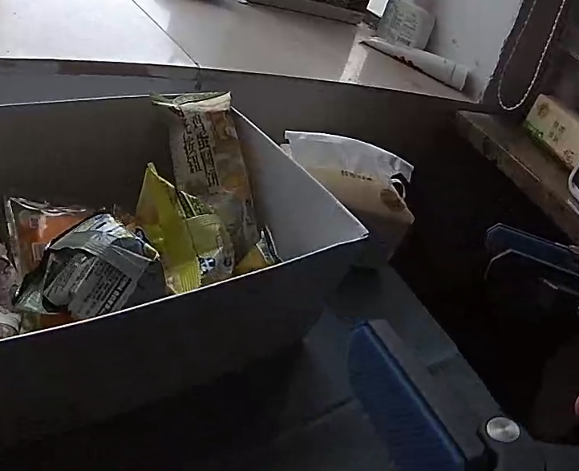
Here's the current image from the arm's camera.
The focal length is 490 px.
Q1. Quick check: how far is the beige tissue pack located at <358, 179> from the white cardboard box located at <158, 349>? Reply in plain English.
A1. It comes to 29.1 centimeters.

Q2. how far apart pixel <496, 62> and the grey crumpled bag located at <93, 268>
Reply in plain English.
A2. About 74.9 centimeters apart.

Q3. What's the z-distance of the grey crumpled bag located at <93, 268> from the camera? Reply in plain English.
A3. I'd say 26.3 centimeters.

